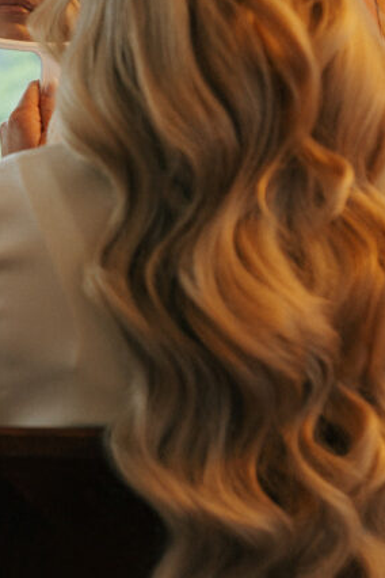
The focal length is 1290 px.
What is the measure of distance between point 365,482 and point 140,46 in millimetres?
342

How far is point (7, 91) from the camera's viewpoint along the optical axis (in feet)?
10.7

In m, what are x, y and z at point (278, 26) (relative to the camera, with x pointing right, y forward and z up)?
(0.06, 0.86, 0.18)

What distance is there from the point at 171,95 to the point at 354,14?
16 cm

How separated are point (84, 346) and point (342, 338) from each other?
182 mm

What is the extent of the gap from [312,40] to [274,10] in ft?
0.13

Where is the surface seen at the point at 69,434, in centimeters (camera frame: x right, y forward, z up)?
(-7, 77, -9)

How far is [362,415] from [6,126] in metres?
0.55

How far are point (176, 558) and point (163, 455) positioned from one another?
7cm

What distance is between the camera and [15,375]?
3.01 ft

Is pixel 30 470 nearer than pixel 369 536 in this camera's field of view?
Yes

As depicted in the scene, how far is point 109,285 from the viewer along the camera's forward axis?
0.85m

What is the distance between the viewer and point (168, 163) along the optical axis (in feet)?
2.81

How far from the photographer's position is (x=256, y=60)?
2.81 ft

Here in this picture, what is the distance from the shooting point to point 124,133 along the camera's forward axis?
86cm

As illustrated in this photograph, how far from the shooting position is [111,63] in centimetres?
87

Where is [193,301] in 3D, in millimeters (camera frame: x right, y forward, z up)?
(0, 851, -8)

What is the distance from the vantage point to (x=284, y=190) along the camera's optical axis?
0.90m

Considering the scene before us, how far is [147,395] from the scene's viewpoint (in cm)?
86
